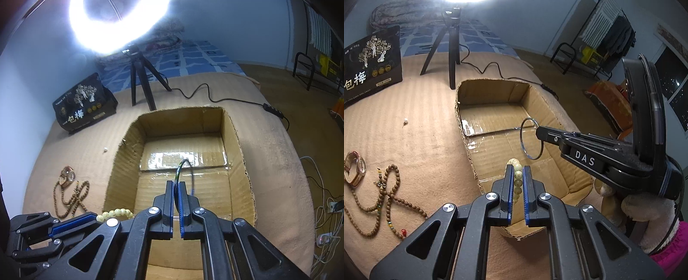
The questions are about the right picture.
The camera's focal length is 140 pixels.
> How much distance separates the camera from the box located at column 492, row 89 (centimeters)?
~27.4 centimeters
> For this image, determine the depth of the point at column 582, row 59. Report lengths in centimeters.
~164.5 centimeters
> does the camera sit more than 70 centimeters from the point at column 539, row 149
no
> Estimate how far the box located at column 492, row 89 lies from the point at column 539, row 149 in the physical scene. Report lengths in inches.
~6.2 inches
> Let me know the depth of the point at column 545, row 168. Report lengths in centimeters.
~25.5 centimeters
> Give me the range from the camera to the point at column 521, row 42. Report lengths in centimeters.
~155.6 centimeters
